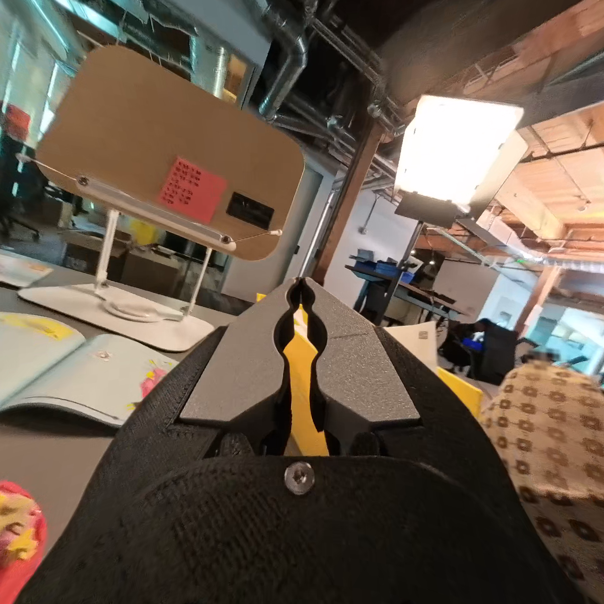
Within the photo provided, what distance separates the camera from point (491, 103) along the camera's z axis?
51.5 centimetres

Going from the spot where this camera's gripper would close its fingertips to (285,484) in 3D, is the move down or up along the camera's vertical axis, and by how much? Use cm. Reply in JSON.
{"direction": "down", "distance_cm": 4.9}

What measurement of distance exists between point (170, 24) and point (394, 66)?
2.399 metres

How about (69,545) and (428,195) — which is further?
(428,195)

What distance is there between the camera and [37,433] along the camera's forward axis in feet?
0.557

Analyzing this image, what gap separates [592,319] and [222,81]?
7.633 metres

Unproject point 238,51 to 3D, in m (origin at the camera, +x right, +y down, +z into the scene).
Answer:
(-0.563, -2.234, 2.262)

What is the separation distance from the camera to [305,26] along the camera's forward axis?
86.89 inches

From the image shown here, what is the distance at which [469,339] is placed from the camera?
2.906m

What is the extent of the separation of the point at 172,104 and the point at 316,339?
0.471 m

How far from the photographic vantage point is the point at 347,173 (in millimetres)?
3014

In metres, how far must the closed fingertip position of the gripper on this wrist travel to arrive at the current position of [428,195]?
0.796

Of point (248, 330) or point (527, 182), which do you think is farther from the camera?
point (527, 182)

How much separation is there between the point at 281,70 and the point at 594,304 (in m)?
6.816

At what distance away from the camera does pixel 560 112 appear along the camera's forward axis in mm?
1860

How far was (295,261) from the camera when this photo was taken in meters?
4.363

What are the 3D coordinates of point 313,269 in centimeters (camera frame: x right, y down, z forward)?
(13.9, -39.8, 306.8)

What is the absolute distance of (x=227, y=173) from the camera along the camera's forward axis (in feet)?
1.338

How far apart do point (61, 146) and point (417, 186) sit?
808mm

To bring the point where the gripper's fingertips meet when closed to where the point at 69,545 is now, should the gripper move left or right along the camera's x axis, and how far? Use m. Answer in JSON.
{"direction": "left", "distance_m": 0.041}

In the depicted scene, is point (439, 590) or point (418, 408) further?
point (418, 408)

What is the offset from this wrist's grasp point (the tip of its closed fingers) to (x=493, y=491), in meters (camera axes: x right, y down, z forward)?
(0.039, 0.052, -0.102)

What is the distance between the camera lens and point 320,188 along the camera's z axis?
13.692 feet

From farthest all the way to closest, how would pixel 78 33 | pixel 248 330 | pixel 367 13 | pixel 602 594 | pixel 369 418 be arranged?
pixel 78 33
pixel 367 13
pixel 602 594
pixel 248 330
pixel 369 418

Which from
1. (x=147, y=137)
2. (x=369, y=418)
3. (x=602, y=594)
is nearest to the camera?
(x=369, y=418)

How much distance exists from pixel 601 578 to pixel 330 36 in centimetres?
332.1

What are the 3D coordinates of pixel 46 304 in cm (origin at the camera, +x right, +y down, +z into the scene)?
(-32.9, 0.3, 32.6)
